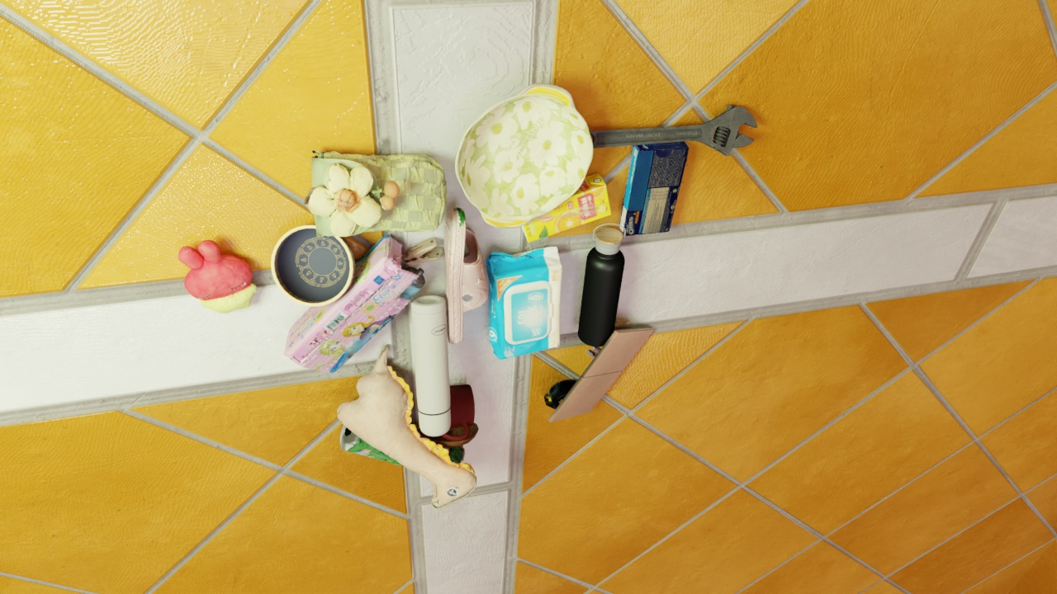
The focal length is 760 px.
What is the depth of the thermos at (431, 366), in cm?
117.7
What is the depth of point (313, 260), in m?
1.032
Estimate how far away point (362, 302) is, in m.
1.078
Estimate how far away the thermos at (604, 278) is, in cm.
122.9
